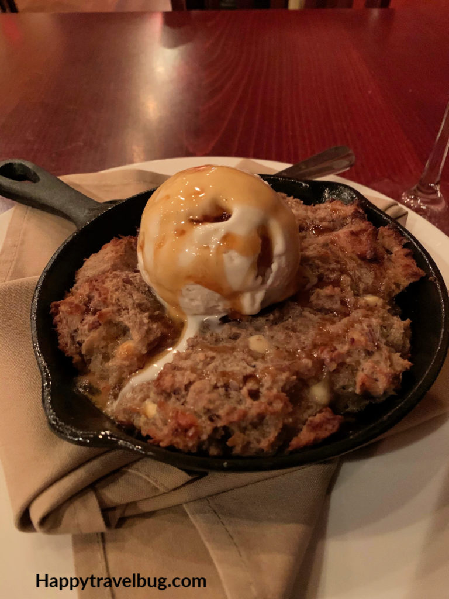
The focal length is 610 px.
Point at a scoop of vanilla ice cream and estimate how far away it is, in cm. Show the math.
Location: (218, 243)
Endpoints: (142, 221), (297, 264)
Span in pixels = sqrt((297 - 142)^2 + (264 - 221)^2) = 161 px
Actual span ≈ 5.9 cm
Depth = focal length * actual span / span in pixels = 610 * 5.9 / 161 = 22.4 cm
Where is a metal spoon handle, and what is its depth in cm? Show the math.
Location: (321, 164)
Endpoints: (278, 175), (353, 155)
Span in pixels = sqrt((353 - 278)^2 + (175 - 155)^2) = 78 px
Actual span ≈ 4.2 cm
Depth = focal length * actual span / span in pixels = 610 * 4.2 / 78 = 32.8 cm
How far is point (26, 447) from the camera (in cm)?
22.4
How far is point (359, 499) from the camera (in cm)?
22.3
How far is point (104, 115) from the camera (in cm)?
44.8
